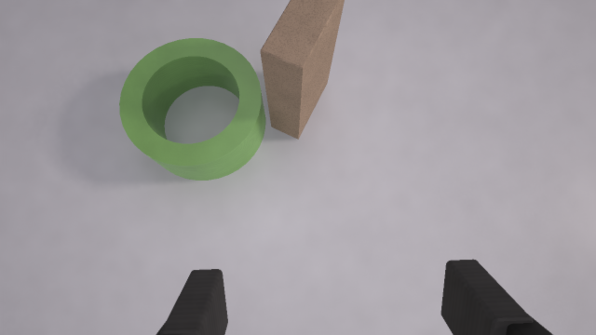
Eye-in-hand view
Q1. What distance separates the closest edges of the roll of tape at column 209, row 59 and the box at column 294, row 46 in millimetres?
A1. 5

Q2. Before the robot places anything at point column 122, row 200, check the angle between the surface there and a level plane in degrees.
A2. 0

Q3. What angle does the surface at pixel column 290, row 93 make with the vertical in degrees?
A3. 0

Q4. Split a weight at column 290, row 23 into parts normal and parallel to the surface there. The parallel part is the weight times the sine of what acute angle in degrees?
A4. 0

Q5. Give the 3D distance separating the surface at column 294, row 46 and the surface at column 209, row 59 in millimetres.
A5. 106

